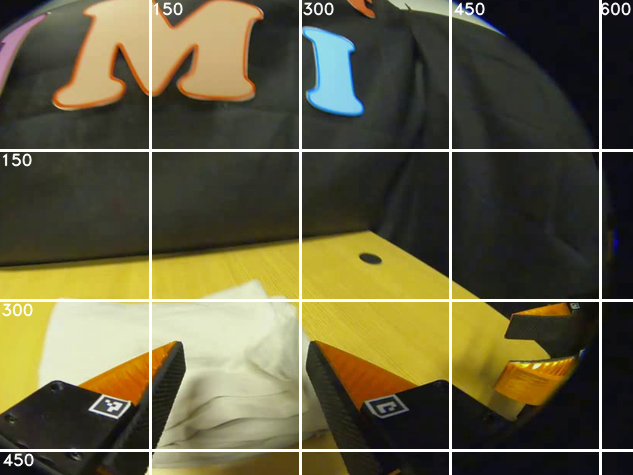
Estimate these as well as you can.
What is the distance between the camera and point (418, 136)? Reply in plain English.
Measured from the camera, point (418, 136) is 26.6 inches away.
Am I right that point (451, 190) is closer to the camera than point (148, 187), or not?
No
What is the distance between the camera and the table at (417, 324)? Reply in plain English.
The z-distance from the camera to the table at (417, 324) is 14.5 inches.
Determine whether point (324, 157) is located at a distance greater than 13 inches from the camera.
Yes
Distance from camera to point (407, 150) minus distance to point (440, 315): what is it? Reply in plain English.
Behind point (440, 315), at a greater camera distance, sits point (407, 150), by 10.4 inches.
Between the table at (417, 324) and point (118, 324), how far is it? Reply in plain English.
Point (118, 324) and the table at (417, 324) sit about 17.4 inches from each other.
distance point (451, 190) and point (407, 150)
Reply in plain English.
As the crow flies, point (451, 190) to point (407, 150) is 11.0 inches.
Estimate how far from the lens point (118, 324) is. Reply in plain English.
Judging by eye, point (118, 324) is 7.9 inches from the camera.
